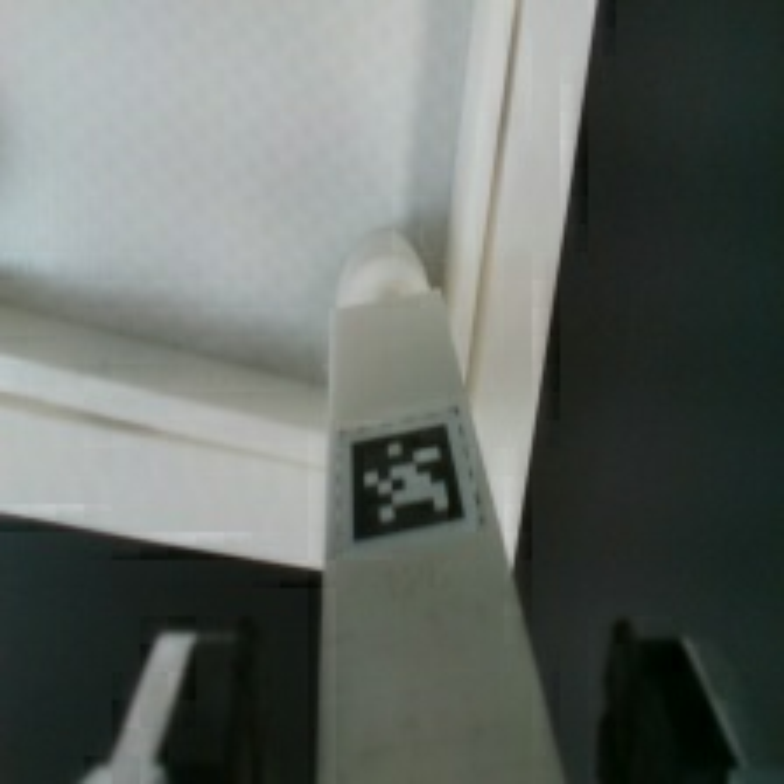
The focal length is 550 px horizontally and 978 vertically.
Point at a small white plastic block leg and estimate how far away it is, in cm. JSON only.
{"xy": [386, 264], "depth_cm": 17.8}
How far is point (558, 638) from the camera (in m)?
0.231
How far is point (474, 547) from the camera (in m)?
0.093
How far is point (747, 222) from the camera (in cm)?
20.4
